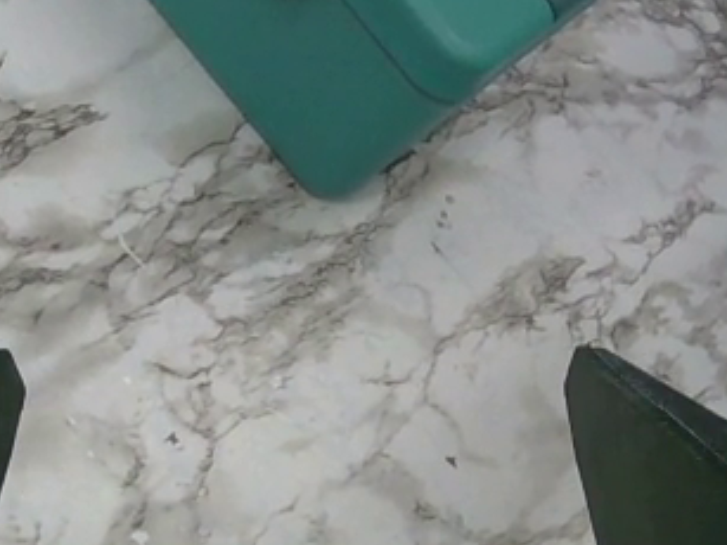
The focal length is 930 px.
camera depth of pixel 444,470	49.8 cm
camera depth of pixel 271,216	50.1 cm
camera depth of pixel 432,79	40.1 cm
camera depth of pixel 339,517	46.2 cm
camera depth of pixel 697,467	10.0 cm
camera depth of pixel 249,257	48.7 cm
